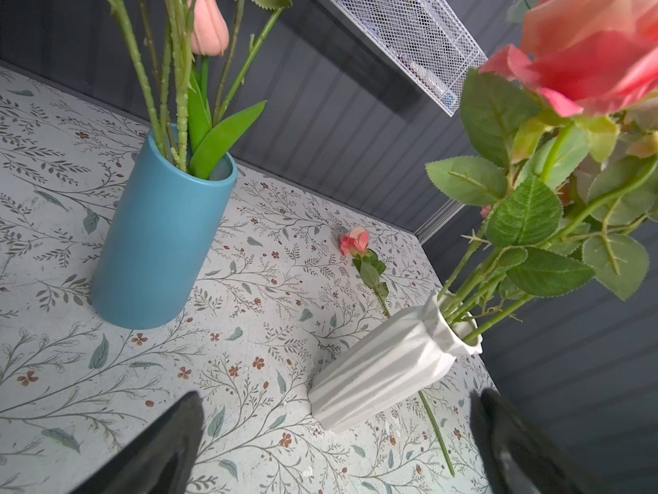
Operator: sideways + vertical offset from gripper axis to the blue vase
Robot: 13.5 cm to the left / 1.2 cm up
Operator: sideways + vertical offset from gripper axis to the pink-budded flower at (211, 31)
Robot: 8.1 cm to the left / 12.5 cm up
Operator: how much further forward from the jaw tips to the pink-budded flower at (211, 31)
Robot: About 16.2 cm
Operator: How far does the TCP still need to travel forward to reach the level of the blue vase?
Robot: About 15.5 cm
